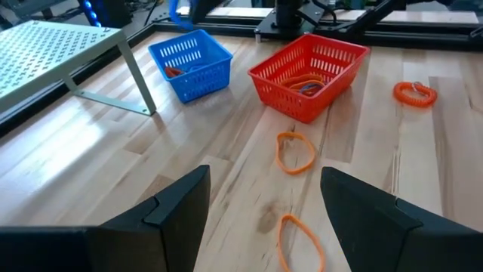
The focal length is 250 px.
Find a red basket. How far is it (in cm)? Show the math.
Position in the image: (315, 55)
Opposite edges: (266, 104), (357, 45)
Size in the image = sqrt((357 - 266)**2 + (104 - 45)**2) = 108 px
Actual size ~ 16.3 cm
Depth = focal length * actual size / size in the image = 250 * 16.3 / 108 = 37.7 cm
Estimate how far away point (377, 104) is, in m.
0.353
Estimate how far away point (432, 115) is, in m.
0.325
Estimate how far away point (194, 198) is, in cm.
8.2
